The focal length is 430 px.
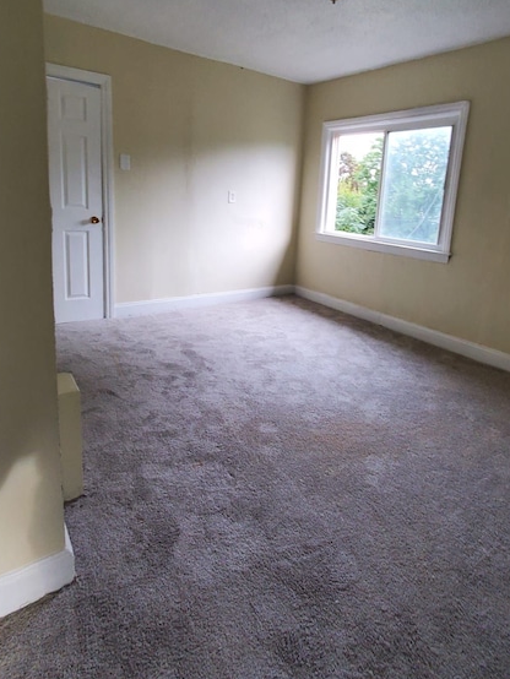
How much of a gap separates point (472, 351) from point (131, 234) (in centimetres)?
307

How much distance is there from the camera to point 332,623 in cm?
138

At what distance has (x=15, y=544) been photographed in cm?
139

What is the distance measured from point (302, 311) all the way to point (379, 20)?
104 inches

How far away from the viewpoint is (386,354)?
3389mm

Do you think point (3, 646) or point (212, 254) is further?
point (212, 254)

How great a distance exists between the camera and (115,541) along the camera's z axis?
5.50ft

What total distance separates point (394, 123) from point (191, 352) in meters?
2.66

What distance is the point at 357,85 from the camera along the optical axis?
384cm

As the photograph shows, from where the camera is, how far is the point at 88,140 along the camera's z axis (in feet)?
11.5

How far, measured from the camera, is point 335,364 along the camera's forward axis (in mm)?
3178

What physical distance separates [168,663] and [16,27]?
1622 mm

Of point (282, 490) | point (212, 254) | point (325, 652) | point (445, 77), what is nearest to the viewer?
point (325, 652)

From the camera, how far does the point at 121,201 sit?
378cm

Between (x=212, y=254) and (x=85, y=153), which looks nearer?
(x=85, y=153)

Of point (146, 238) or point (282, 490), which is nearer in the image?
point (282, 490)

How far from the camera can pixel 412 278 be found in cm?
374

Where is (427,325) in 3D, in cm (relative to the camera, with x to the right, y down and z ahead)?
(151, -14, 369)

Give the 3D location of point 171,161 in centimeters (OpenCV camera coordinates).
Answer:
(-76, -166, 388)

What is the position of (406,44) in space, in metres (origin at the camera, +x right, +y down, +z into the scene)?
(1.18, -2.30, 2.99)

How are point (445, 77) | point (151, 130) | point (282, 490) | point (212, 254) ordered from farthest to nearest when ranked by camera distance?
point (212, 254) → point (151, 130) → point (445, 77) → point (282, 490)

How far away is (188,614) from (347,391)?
1634mm

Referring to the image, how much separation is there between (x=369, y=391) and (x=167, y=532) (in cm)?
153
